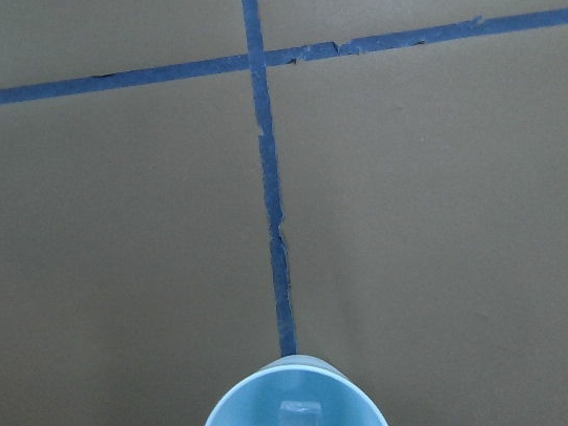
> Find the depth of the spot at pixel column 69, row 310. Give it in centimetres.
28.3
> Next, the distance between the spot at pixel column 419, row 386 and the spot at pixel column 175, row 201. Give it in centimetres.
17.1
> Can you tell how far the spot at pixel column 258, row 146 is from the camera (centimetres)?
28.6
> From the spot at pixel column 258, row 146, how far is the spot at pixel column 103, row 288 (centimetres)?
12.3
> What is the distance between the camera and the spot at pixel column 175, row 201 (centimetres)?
28.6
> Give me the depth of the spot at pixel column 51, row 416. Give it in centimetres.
27.8
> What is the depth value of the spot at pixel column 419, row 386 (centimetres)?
26.8
